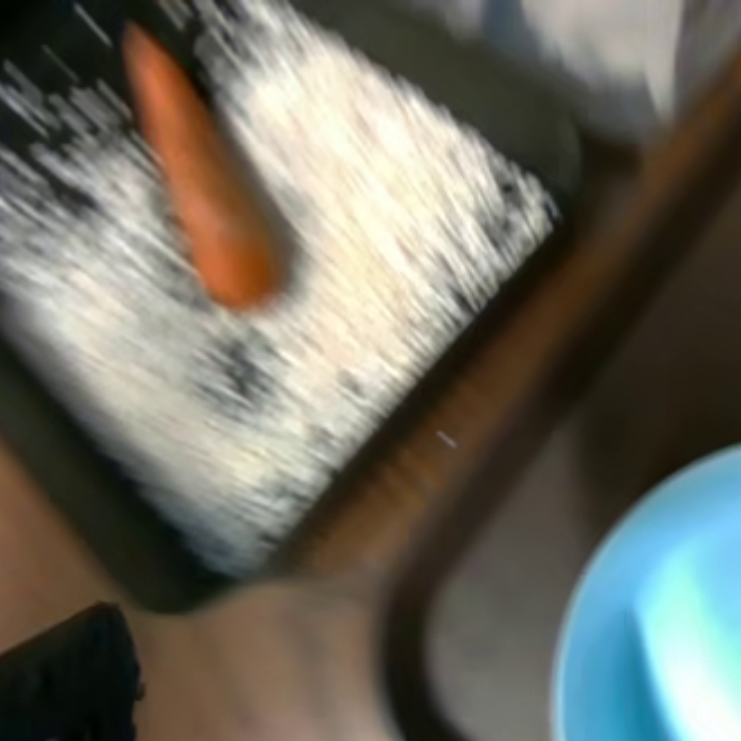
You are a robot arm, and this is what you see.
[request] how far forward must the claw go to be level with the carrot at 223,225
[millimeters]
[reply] 173
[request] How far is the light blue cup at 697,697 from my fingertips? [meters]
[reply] 0.127
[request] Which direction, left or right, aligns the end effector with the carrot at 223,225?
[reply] left
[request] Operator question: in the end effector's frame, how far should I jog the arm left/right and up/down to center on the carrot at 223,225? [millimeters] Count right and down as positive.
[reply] -85, -23
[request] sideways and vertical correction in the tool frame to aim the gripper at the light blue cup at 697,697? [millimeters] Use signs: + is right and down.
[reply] 60, 83
